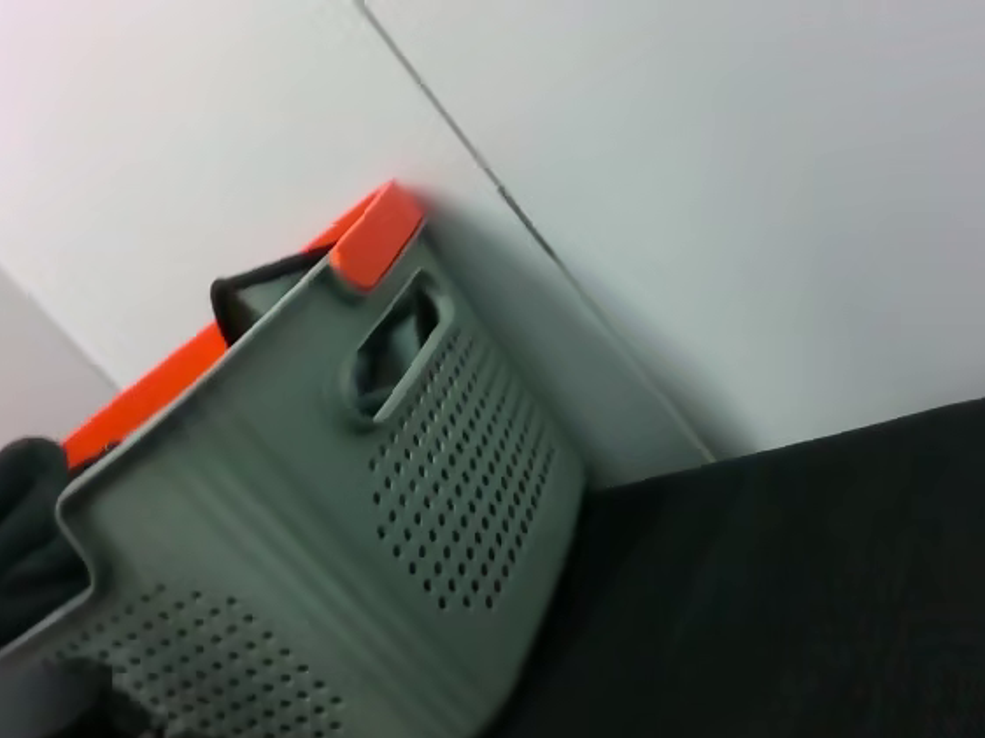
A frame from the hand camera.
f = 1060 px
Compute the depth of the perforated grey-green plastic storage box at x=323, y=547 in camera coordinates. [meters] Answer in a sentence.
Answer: The range from the camera to the perforated grey-green plastic storage box at x=323, y=547 is 0.413 meters.
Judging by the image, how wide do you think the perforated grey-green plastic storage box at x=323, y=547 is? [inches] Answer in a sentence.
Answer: The true width of the perforated grey-green plastic storage box at x=323, y=547 is 9.3 inches.
